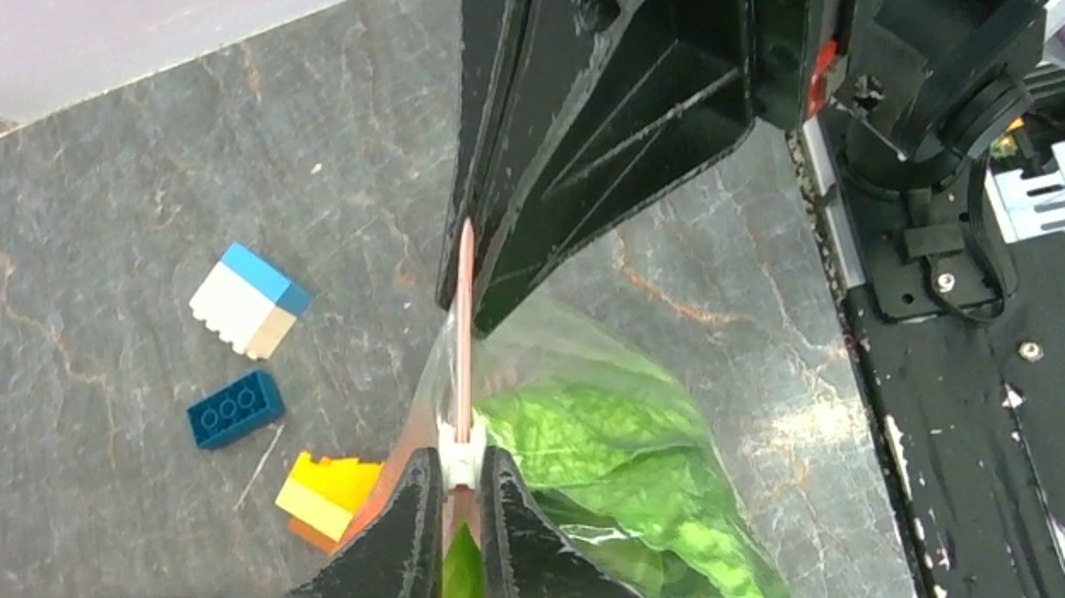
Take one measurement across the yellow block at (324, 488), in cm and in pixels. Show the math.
Physical size: about 4.6 cm
Endpoints: (305, 521), (343, 459)
Apparent size = sqrt((343 - 305)^2 + (521 - 459)^2) = 73 px
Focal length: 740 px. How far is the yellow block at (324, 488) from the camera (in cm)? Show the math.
Depth = focal length * physical size / apparent size = 740 * 4.6 / 73 = 46.6 cm
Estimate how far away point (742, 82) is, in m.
0.15
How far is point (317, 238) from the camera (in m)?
0.56
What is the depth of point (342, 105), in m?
0.58
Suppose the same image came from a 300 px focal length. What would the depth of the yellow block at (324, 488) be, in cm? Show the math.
Depth = focal length * physical size / apparent size = 300 * 4.6 / 73 = 18.9 cm
